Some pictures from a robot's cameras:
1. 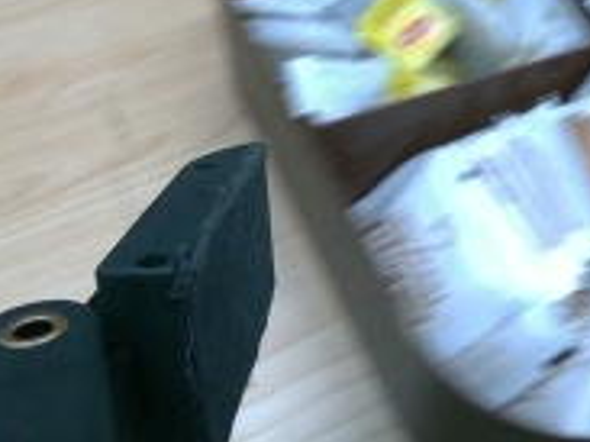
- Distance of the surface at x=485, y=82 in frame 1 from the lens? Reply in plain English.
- 22.6 centimetres.
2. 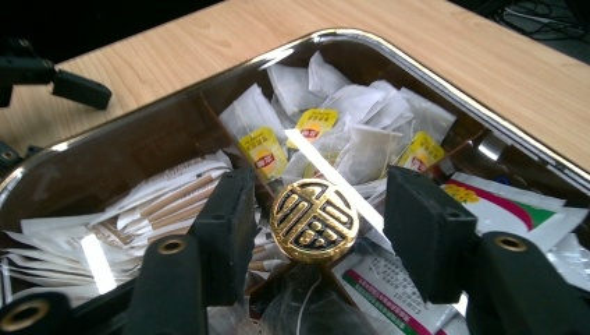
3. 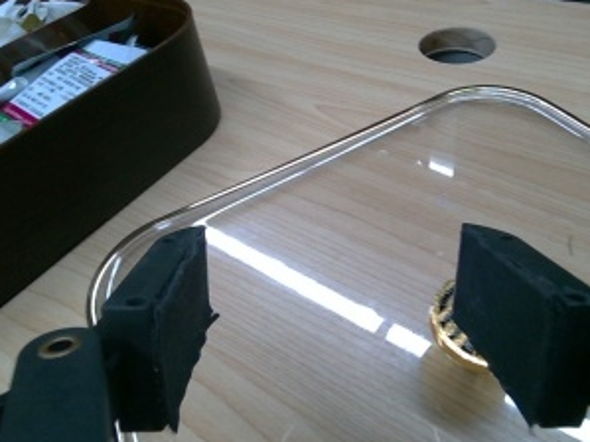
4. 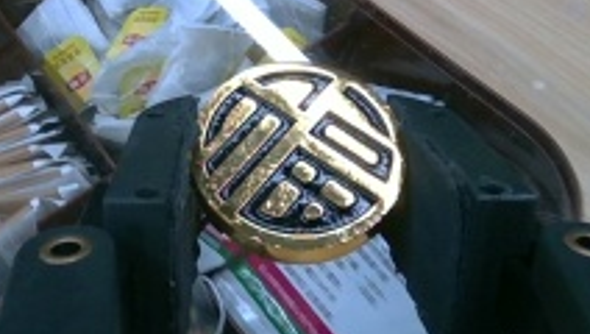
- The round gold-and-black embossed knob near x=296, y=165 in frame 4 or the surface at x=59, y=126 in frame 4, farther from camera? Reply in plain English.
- That would be the surface at x=59, y=126 in frame 4.
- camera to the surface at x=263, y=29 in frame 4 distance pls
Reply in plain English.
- The camera is 27.1 centimetres from the surface at x=263, y=29 in frame 4.
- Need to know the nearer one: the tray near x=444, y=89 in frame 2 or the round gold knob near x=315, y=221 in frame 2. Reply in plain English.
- The round gold knob is closest.
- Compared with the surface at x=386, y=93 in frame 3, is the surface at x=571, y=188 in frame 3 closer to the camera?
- Yep.
